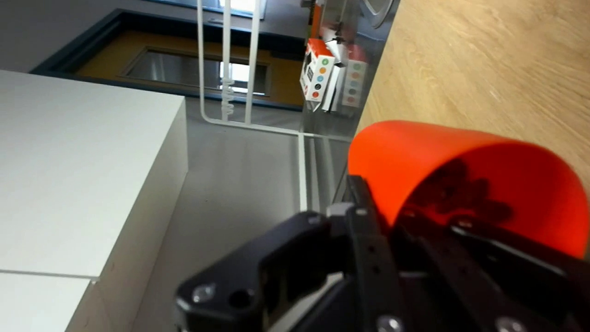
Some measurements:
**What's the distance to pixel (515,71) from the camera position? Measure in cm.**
30.0 centimeters

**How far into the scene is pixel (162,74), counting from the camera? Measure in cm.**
220.1 centimeters

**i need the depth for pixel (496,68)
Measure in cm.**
32.5 centimeters

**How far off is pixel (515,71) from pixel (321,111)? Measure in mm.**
1002 millimeters

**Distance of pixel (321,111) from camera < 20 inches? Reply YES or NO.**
NO

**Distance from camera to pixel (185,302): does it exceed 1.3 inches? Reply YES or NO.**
YES

